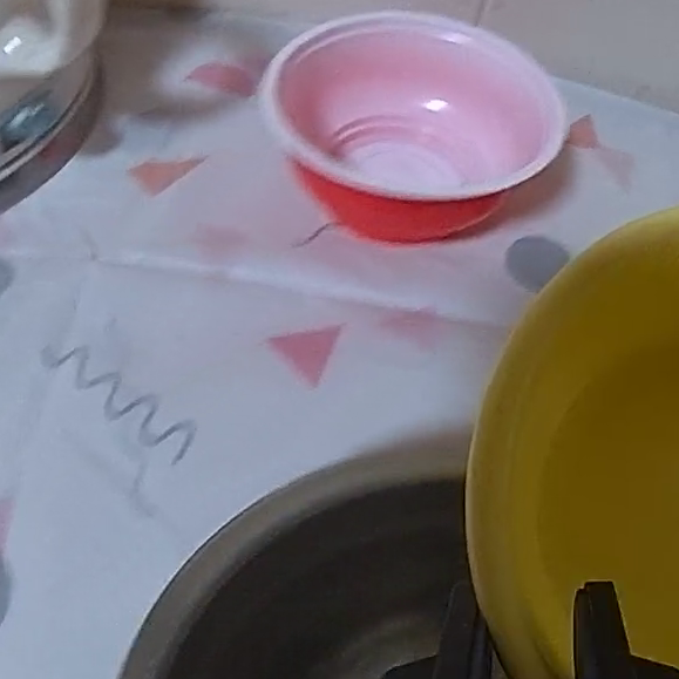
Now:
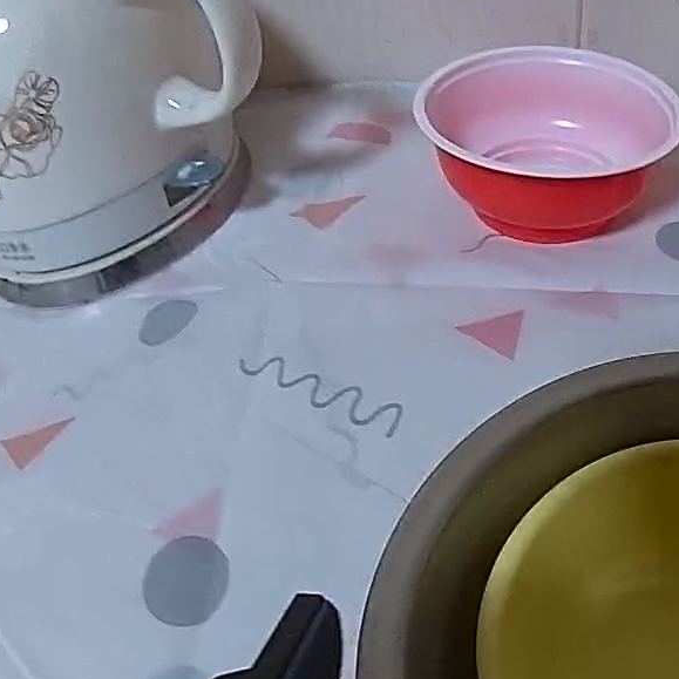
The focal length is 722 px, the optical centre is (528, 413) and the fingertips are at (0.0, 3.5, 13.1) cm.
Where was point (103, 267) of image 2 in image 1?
out of view
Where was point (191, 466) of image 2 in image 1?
out of view
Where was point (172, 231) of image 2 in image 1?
[8, 176]
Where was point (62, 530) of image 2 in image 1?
out of view
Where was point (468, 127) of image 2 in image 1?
[330, 95]
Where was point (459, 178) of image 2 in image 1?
[297, 168]
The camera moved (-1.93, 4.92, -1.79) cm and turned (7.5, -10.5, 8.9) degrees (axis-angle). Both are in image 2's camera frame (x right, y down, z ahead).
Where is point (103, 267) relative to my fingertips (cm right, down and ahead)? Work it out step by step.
Match in image 1: out of view, so can't triangulate
Depth ≈ 27.4 cm
Right of the camera ≈ -18.7 cm
Down from the camera ≈ -6.4 cm
Offset = (right, down, depth) - fingertips = (-18.7, -6.4, 27.4) - (0.0, 3.5, 13.1) = (-18.7, -9.9, 14.3) cm
Between the fingers? no
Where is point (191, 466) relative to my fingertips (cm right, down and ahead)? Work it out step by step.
Match in image 1: out of view, so can't triangulate
Depth ≈ 22.7 cm
Right of the camera ≈ -11.5 cm
Down from the camera ≈ 1.8 cm
Offset = (right, down, depth) - fingertips = (-11.5, 1.8, 22.7) - (0.0, 3.5, 13.1) = (-11.5, -1.7, 9.6) cm
Between the fingers? no
